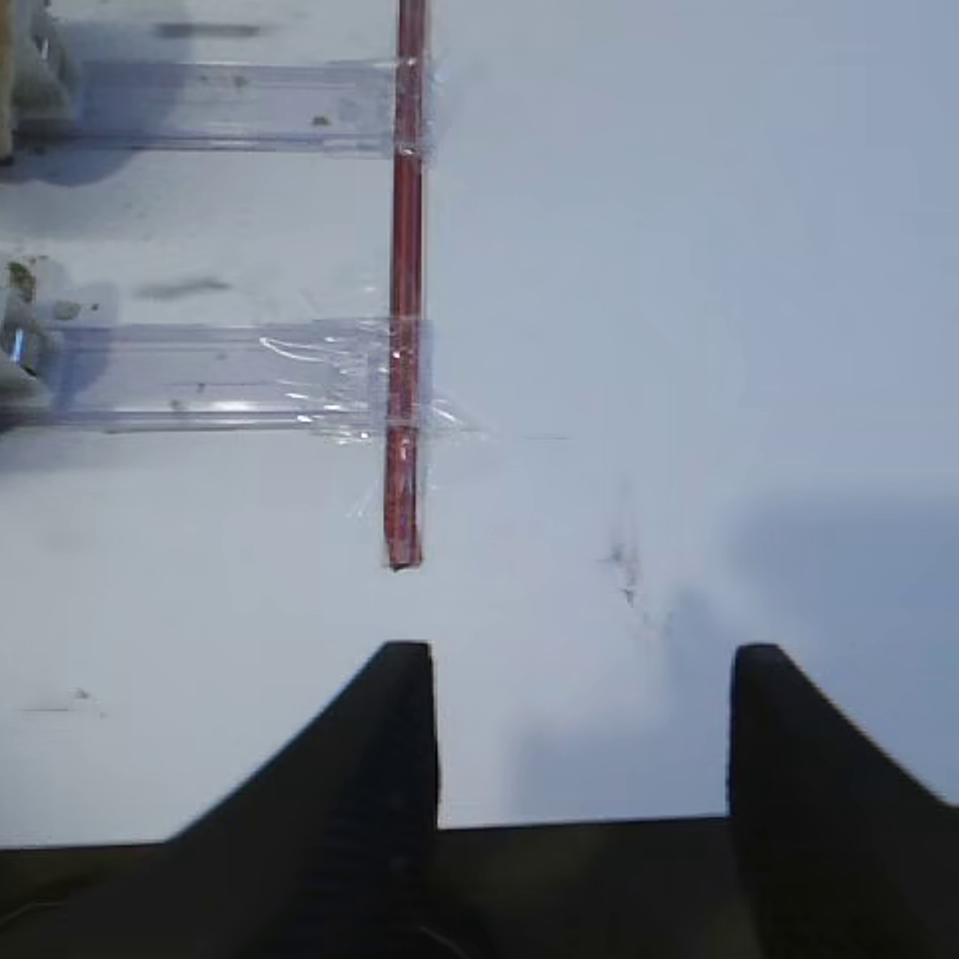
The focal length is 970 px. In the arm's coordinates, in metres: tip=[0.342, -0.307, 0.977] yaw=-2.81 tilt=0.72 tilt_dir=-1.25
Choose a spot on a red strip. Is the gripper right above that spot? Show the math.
Red strip: at (404, 308)
Where the gripper would land: (569, 761)
Offset right in the picture ≈ -0.057 m
Offset up in the picture ≈ 0.147 m
Picture right, in the arm's axes = (cos(yaw), sin(yaw)) = (cos(-2.81), sin(-2.81)) = (-0.946, -0.326)
Picture up, in the arm's axes = (-sin(yaw), cos(yaw)) = (0.326, -0.946)
Move = offset right × picture right + offset up × picture up = -0.057 × (-0.946, -0.326) + 0.147 × (0.326, -0.946) = (0.102, -0.120) m
Goal = tip + move = (0.342, -0.307) + (0.102, -0.120) = (0.444, -0.427) m
Distance to move = √(0.102² + (-0.120)²) = 0.157 m
Lined up (within 0.02 m)? 0.157 ≥ 0.02, so no
